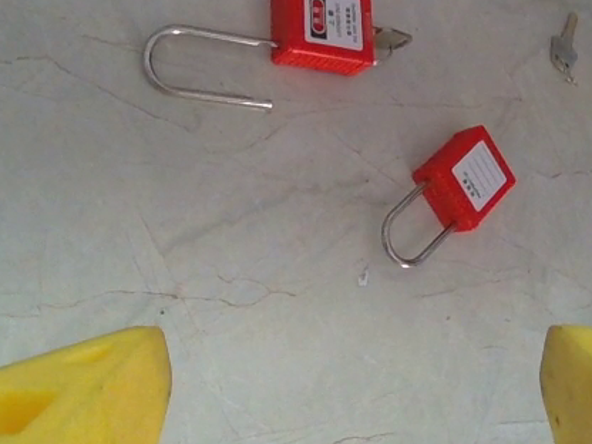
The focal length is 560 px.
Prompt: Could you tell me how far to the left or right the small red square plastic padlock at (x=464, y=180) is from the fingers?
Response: That's 0.057 m to the right.

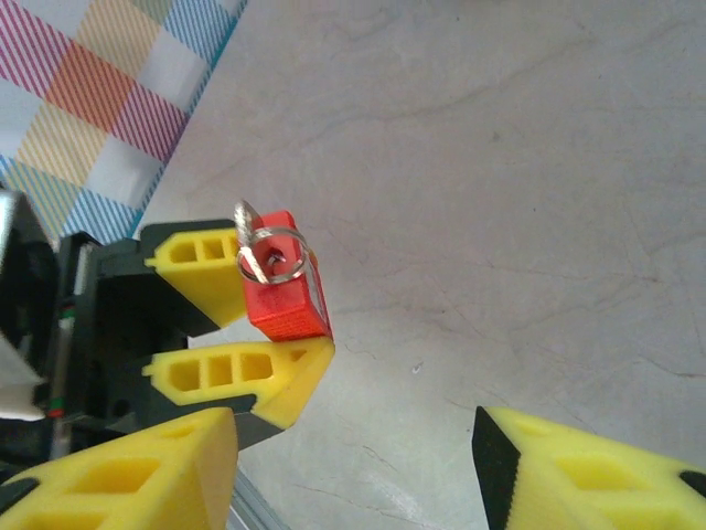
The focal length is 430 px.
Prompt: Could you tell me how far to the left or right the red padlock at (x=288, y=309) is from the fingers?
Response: That's 0.020 m to the left.

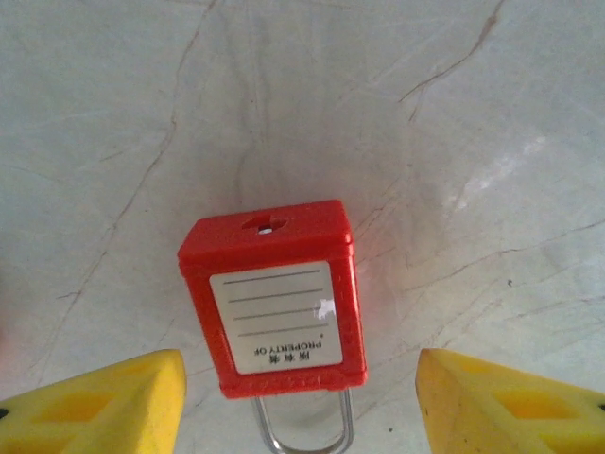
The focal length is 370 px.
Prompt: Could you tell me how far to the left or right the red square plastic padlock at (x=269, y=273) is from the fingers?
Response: That's 0.007 m to the left.

